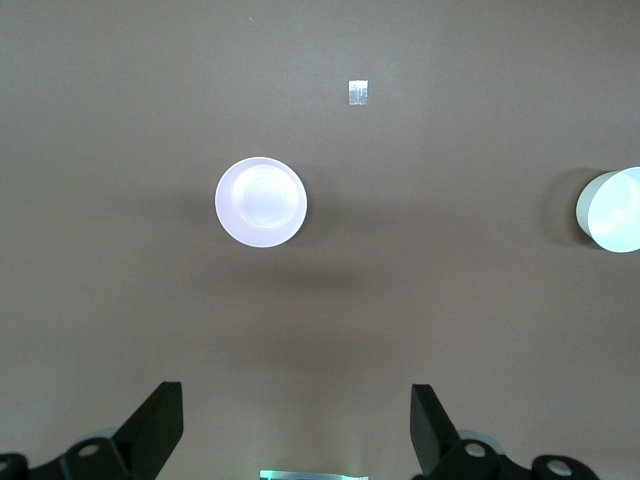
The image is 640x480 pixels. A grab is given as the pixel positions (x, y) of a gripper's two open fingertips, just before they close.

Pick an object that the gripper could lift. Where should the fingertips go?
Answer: [[282, 213], [305, 228]]

